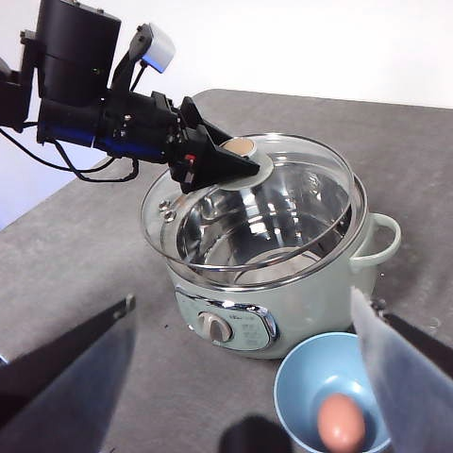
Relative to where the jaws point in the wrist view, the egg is 22.9 centimeters down.
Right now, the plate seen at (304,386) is 32.9 centimeters from the gripper tips.
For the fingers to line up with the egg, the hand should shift 8.4 centimeters right.
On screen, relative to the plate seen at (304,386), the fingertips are higher.
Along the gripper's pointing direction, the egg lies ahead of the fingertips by 17.5 centimeters.
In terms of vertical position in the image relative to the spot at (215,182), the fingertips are further down.
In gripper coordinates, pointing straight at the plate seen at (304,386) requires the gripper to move down.
